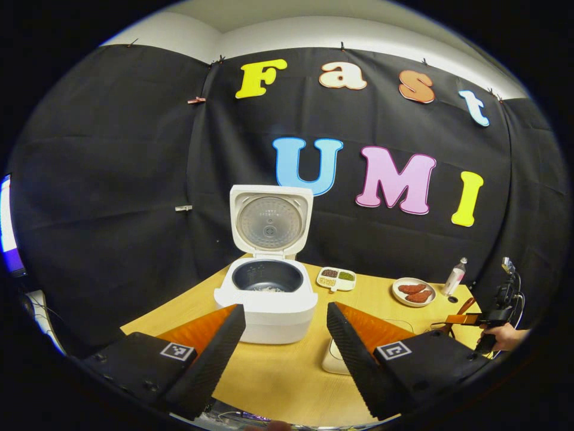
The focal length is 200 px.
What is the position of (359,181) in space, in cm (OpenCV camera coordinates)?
(32.2, -17.1, 79.1)

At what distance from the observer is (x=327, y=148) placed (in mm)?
803

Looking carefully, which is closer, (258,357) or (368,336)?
(368,336)

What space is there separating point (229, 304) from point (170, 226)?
78.2 centimetres

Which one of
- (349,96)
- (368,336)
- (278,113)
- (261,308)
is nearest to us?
(368,336)

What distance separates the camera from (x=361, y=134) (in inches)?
29.08

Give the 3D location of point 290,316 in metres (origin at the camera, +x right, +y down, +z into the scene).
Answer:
(0.009, 0.233, 0.340)

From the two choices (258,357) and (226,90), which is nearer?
(258,357)

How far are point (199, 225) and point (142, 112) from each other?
0.80 metres

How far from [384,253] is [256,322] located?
0.70 meters

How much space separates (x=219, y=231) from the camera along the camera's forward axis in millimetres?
1044

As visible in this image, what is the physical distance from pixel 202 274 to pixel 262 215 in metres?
0.81

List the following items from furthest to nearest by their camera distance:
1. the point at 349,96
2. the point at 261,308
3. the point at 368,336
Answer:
the point at 349,96 > the point at 261,308 > the point at 368,336

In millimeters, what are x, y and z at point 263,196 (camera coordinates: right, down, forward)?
(-66, -60, 532)

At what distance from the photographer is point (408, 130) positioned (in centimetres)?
65.7

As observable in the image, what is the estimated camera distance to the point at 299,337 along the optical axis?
0.38 meters

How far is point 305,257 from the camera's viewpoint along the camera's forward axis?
3.102 feet

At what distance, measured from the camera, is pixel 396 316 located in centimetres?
48.7

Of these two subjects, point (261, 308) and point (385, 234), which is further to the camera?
point (385, 234)

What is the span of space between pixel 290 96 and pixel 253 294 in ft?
3.17

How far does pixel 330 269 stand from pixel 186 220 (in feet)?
2.74

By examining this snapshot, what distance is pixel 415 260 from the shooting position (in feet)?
2.46

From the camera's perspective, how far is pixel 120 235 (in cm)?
63.4
